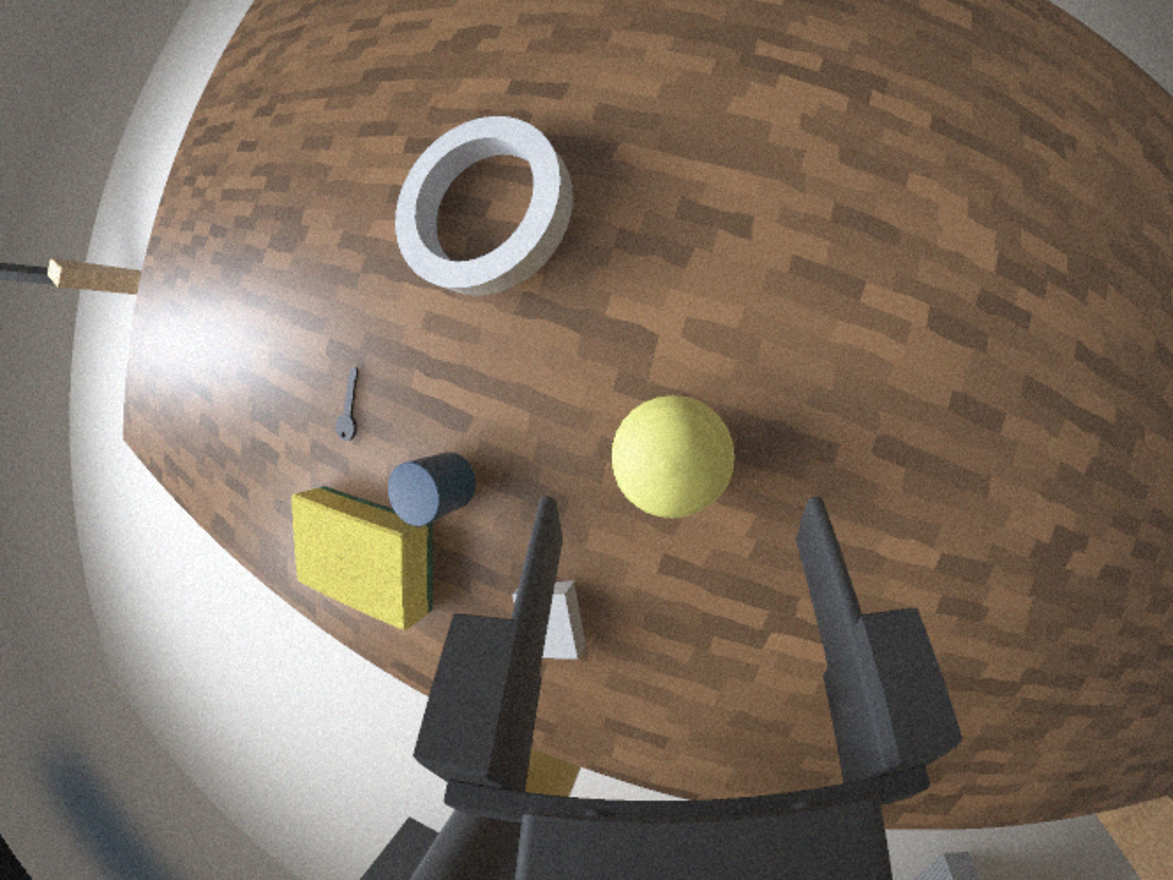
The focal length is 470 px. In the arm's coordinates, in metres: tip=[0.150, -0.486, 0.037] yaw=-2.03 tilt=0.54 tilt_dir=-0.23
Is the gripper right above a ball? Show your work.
Ball: pixel (672, 457)
Spot straight below the gripper: (691, 483)
Error right in the picture: about -0.008 m
Error up in the picture: about 0.011 m
Picture right, in the arm's axes = (cos(yaw), sin(yaw)) = (cos(-2.03), sin(-2.03)) = (-0.443, -0.896)
Picture up, in the arm's axes = (-sin(yaw), cos(yaw)) = (0.896, -0.443)
Move = error right * picture right + error up * picture up = -0.008 * (-0.443, -0.896) + 0.011 * (0.896, -0.443) = (0.013, 0.002) m
Goal = tip + move = (0.150, -0.486) + (0.013, 0.002) = (0.163, -0.484) m
Length of the move = sqrt(0.013^2 + 0.002^2) = 0.013 m
Lined up (within 0.02 m)? 0.013 < 0.02, so yes
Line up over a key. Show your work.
Key: pixel (346, 418)
Spot straight below the gripper: (691, 483)
Error right in the picture: about -0.228 m
Error up in the picture: about 0.018 m
Picture right, in the arm's axes = (cos(yaw), sin(yaw)) = (cos(-2.03), sin(-2.03)) = (-0.443, -0.896)
Picture up, in the arm's axes = (-sin(yaw), cos(yaw)) = (0.896, -0.443)
Move = error right * picture right + error up * picture up = -0.228 * (-0.443, -0.896) + 0.018 * (0.896, -0.443) = (0.117, 0.196) m
Goal = tip + move = (0.150, -0.486) + (0.117, 0.196) = (0.267, -0.290) m
Length of the move = sqrt(0.117^2 + 0.196^2) = 0.228 m
Lined up to begin with (within 0.02 m)? 0.228 >= 0.02, so no
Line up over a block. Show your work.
Block: pixel (563, 623)
Spot straight below the gripper: (691, 483)
Error right in the picture: about -0.068 m
Error up in the picture: about -0.092 m
Picture right, in the arm's axes = (cos(yaw), sin(yaw)) = (cos(-2.03), sin(-2.03)) = (-0.443, -0.896)
Picture up, in the arm's axes = (-sin(yaw), cos(yaw)) = (0.896, -0.443)
Move = error right * picture right + error up * picture up = -0.068 * (-0.443, -0.896) + (-0.092) * (0.896, -0.443) = (-0.052, 0.102) m
Goal = tip + move = (0.150, -0.486) + (-0.052, 0.102) = (0.098, -0.384) m
Length of the move = sqrt((-0.052)^2 + 0.102^2) = 0.114 m
Lined up to begin with (within 0.02 m)? 0.114 >= 0.02, so no
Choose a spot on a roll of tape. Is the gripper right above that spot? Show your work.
Roll of tape: pixel (440, 177)
Spot straight below the gripper: (691, 483)
Error right in the picture: about -0.151 m
Error up in the picture: about 0.168 m
Picture right, in the arm's axes = (cos(yaw), sin(yaw)) = (cos(-2.03), sin(-2.03)) = (-0.443, -0.896)
Picture up, in the arm's axes = (-sin(yaw), cos(yaw)) = (0.896, -0.443)
Move = error right * picture right + error up * picture up = -0.151 * (-0.443, -0.896) + 0.168 * (0.896, -0.443) = (0.217, 0.061) m
Goal = tip + move = (0.150, -0.486) + (0.217, 0.061) = (0.367, -0.425) m
Length of the move = sqrt(0.217^2 + 0.061^2) = 0.225 m
Lined up (within 0.02 m)? 0.225 >= 0.02, so no
